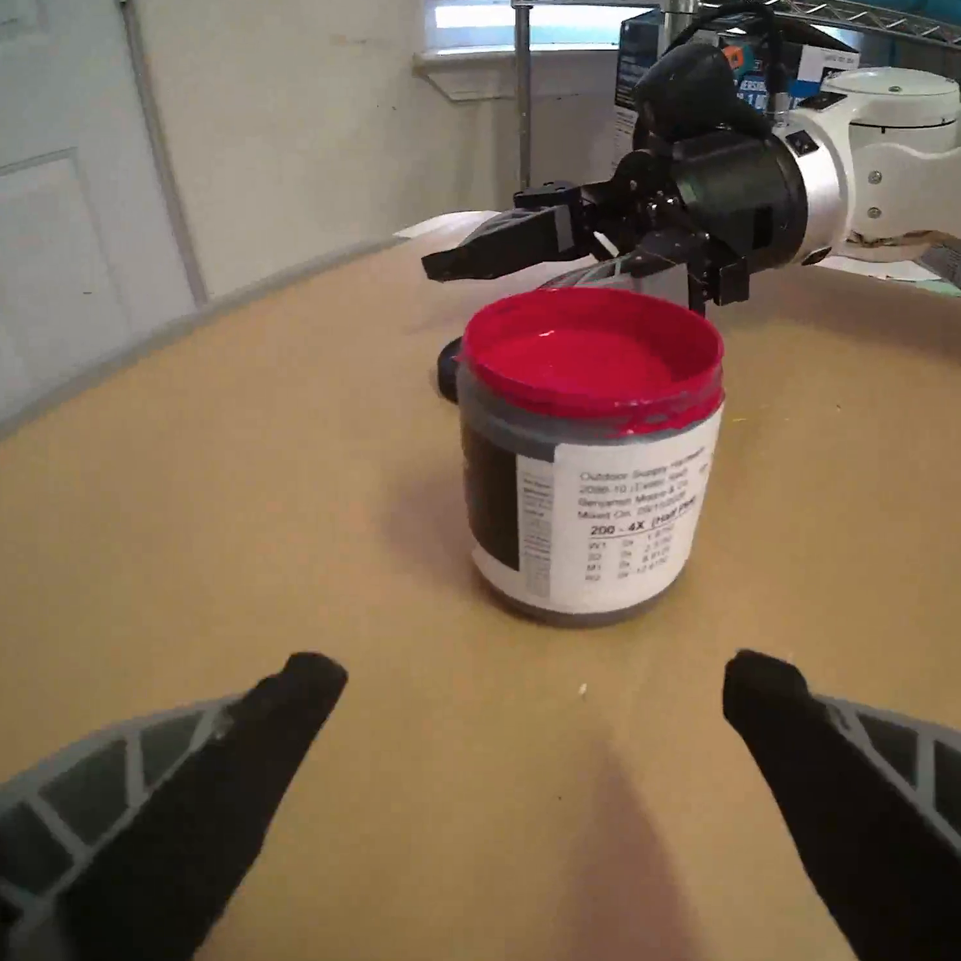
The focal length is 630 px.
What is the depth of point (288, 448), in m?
0.259
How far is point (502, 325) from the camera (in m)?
0.177
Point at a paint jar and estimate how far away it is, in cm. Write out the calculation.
Pixel: (602, 359)
Endpoints: (590, 287), (590, 623)
Span in pixels = 623 - 287 = 336 px
True span ≈ 10.2 cm
Distance = focal length * true span / span in pixels = 630 * 10.2 / 336 = 19.1 cm
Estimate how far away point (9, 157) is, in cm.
76.2
